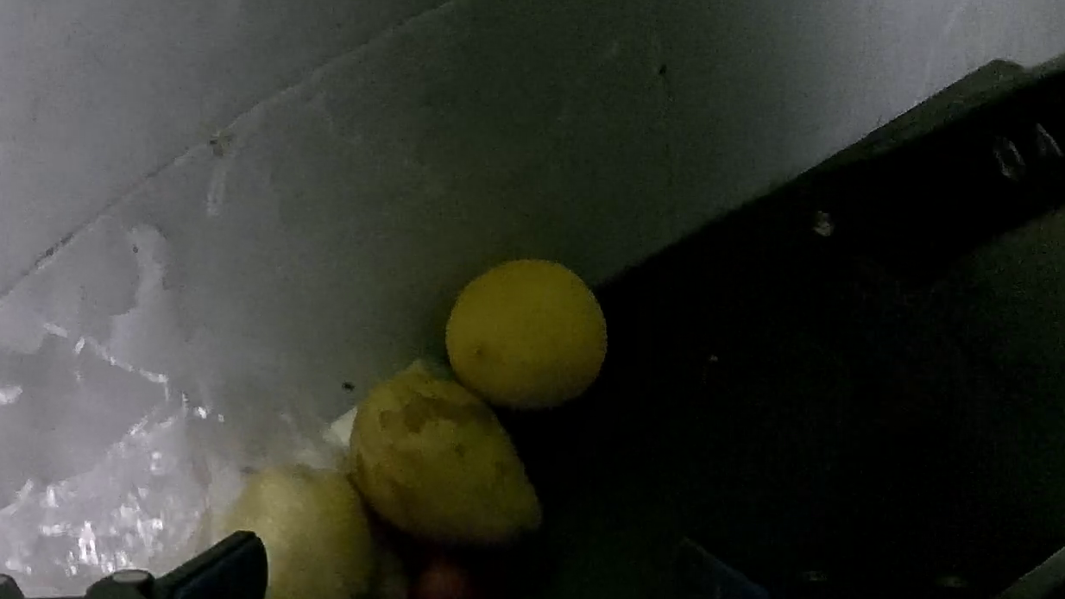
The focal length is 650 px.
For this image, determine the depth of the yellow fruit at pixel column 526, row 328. 21cm.
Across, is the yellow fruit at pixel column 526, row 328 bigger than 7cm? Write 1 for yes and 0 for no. 0
